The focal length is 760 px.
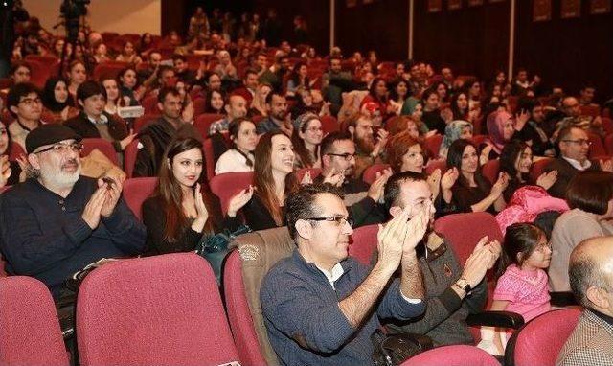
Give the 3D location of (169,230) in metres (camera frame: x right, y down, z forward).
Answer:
(-0.62, 0.21, 3.44)

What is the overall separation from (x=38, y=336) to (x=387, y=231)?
3.64 ft

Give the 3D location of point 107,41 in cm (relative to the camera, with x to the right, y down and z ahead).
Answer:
(-367, -261, 1410)

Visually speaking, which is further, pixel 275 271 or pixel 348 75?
pixel 348 75

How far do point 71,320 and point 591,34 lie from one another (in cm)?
1061

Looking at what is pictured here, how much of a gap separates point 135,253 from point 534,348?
6.40 ft

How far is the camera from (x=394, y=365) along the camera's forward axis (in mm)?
2494

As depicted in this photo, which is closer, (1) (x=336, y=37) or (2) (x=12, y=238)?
(2) (x=12, y=238)

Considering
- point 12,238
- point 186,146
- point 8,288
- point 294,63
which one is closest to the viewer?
point 8,288

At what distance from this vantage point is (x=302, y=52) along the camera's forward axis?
15266 mm

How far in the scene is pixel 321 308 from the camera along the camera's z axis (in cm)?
234

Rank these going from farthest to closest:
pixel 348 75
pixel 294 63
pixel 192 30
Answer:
1. pixel 192 30
2. pixel 294 63
3. pixel 348 75

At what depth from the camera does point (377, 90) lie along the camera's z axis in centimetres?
943

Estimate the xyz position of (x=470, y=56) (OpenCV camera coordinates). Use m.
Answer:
(2.94, -2.27, 13.70)

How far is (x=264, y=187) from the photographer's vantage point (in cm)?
400

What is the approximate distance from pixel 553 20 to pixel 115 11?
8.73 meters

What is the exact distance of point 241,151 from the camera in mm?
5113

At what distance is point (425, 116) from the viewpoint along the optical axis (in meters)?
8.17

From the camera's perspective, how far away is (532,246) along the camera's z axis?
3338 mm

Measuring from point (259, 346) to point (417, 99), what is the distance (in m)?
6.50

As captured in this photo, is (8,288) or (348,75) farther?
(348,75)

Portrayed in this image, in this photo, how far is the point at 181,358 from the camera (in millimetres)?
2480

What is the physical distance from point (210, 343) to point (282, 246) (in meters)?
0.47
